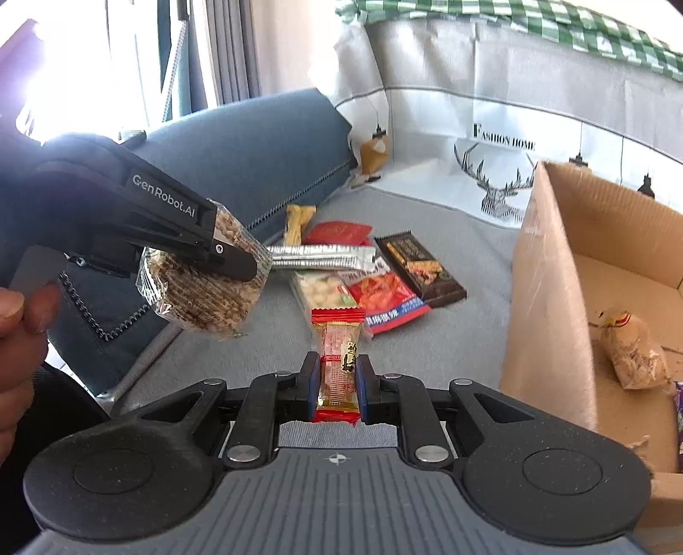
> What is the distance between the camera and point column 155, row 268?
Roughly 6.2 inches from the viewpoint.
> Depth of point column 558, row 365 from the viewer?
Somewhere near 4.5 inches.
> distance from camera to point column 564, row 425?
About 2.2 inches.
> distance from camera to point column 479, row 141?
Point column 479, row 141 sits about 20.2 inches away.
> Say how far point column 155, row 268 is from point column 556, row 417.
Close to 7.5 inches.
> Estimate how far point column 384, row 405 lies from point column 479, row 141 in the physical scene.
approx 22.9 inches
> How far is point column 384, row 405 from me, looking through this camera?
3.5 inches from the camera.
